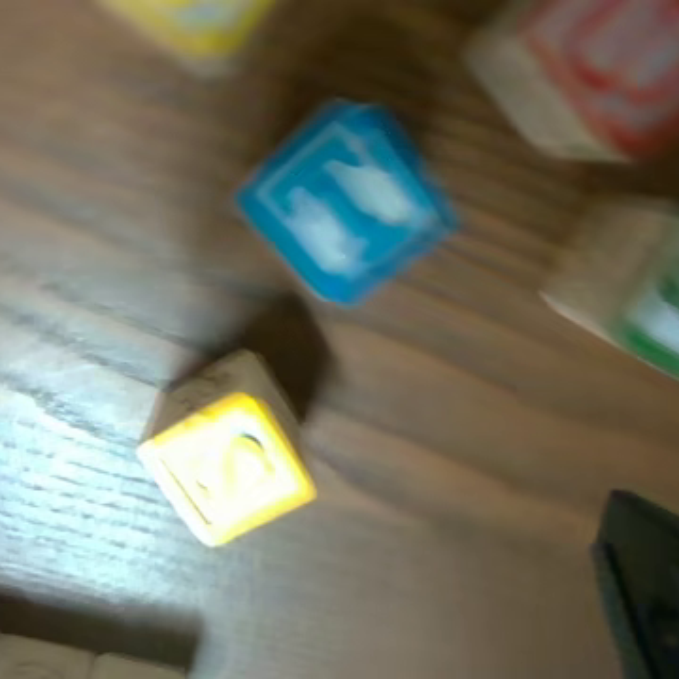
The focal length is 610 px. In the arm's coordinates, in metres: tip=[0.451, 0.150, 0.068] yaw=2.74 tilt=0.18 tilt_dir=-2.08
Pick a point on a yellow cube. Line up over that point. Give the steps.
Yellow cube: at (229, 468)
Spot straight below the gripper: (266, 448)
Offset right in the picture ~ -0.009 m
Offset up in the picture ~ -0.005 m
Picture right, in the arm's axes = (cos(yaw), sin(yaw)) = (cos(2.74), sin(2.74)) = (-0.920, 0.391)
Picture up, in the arm's axes = (-sin(yaw), cos(yaw)) = (-0.391, -0.920)
Move = offset right * picture right + offset up * picture up = -0.009 * (-0.920, 0.391) + (-0.005) * (-0.391, -0.920) = (0.010, 0.001) m
Target = tip + move = (0.451, 0.150) + (0.010, 0.001) = (0.461, 0.151) m
Distance to move = sqrt(0.010**2 + 0.001**2) = 0.010 m
Lined up to begin with (within 0.02 m)? 0.010 < 0.02, so yes
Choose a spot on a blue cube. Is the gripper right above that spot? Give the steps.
Blue cube: at (346, 197)
Spot straight below the gripper: (266, 448)
Offset right in the picture ~ 0.015 m
Offset up in the picture ~ 0.054 m
Picture right, in the arm's axes = (cos(yaw), sin(yaw)) = (cos(2.74), sin(2.74)) = (-0.920, 0.391)
Picture up, in the arm's axes = (-sin(yaw), cos(yaw)) = (-0.391, -0.920)
Move = offset right * picture right + offset up * picture up = 0.015 * (-0.920, 0.391) + 0.054 * (-0.391, -0.920) = (-0.035, -0.044) m
Target = tip + move = (0.451, 0.150) + (-0.035, -0.044) = (0.416, 0.106) m
Distance to move = sqrt((-0.035)**2 + (-0.044)**2) = 0.056 m
Lined up (within 0.02 m)? 0.056 >= 0.02, so no
